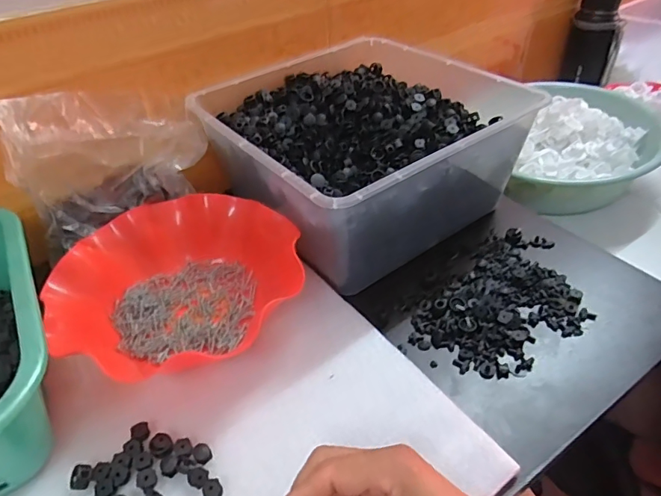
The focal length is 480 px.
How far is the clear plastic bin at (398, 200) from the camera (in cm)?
56.8
